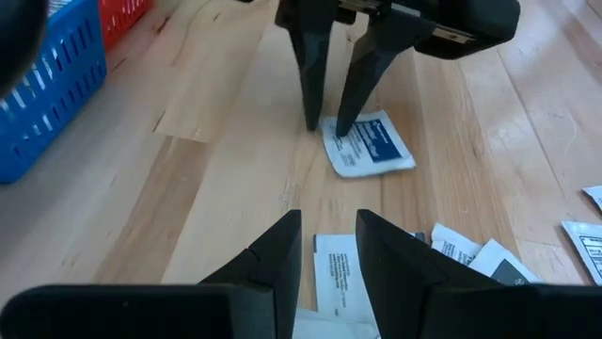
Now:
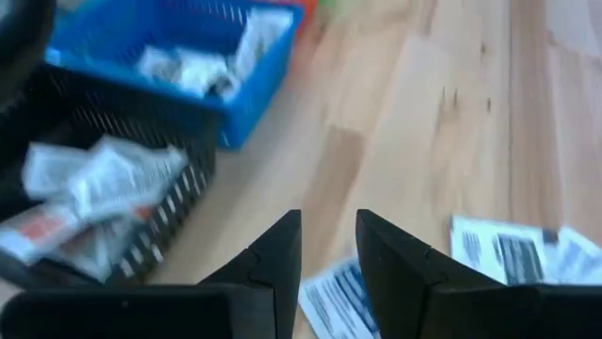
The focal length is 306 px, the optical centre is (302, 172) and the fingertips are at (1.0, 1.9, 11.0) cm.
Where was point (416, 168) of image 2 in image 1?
[272, 180]
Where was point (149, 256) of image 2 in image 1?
out of view
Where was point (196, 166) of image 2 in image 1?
out of view
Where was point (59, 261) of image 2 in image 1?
out of view
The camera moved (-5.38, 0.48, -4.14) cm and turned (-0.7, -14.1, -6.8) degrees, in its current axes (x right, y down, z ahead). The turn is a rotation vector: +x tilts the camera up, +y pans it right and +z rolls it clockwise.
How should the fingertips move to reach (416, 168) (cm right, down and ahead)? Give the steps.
In image 1: (272, 180)
Lens distortion: small
Without the rotation = (272, 180) rotated by (0.7, 14.1, 6.8) degrees = (347, 177)
Shift in x = 347 - 416 = -69 px
Pixels from centre = 347 - 302 = 45 px
Depth = (focal length * move right - pixels from centre * move ahead) / shift = (306 * (-5.38) - 45 * (-4.14)) / (-69) = (-1646.28 - (-186.3)) / (-69) = -1459.98 / (-69) = 21.2 cm
Right of the camera = (x - centre x) * depth / focal length = (416 - 302) * 21.2 / 306 = 7.9 cm
Down from the camera = (y - centre y) * depth / focal length = (168 - 172) * 21.2 / 306 = -0.3 cm
From the fingertips = (right, down, depth) - fingertips = (7.9, -0.3, 21.2) - (1.0, 1.9, 11.0) = (6.9, -2.2, 10.2) cm
Would closing now pinch that exact spot? no
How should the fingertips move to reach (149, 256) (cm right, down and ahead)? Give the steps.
In image 1: out of view, so can't triangulate
Depth by eye: about 15.7 cm
Right of the camera: about -8.0 cm
Down from the camera: about 4.4 cm
From the fingertips = (right, down, depth) - fingertips = (-8.0, 4.4, 15.7) - (1.0, 1.9, 11.0) = (-9.0, 2.5, 4.7) cm
Would closing now pinch that exact spot? no
